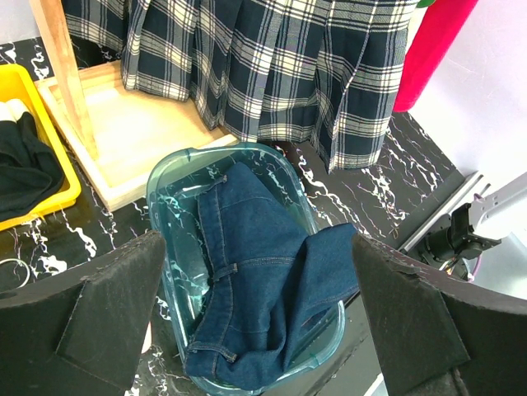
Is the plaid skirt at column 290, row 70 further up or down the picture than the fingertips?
up
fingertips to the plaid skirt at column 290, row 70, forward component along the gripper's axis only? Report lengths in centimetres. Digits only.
35.9
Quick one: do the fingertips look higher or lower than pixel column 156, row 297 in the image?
higher
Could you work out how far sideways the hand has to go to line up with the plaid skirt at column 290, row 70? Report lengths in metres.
right 0.036
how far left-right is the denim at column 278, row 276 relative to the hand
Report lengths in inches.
right 0.8
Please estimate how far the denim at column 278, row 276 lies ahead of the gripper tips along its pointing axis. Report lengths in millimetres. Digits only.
123
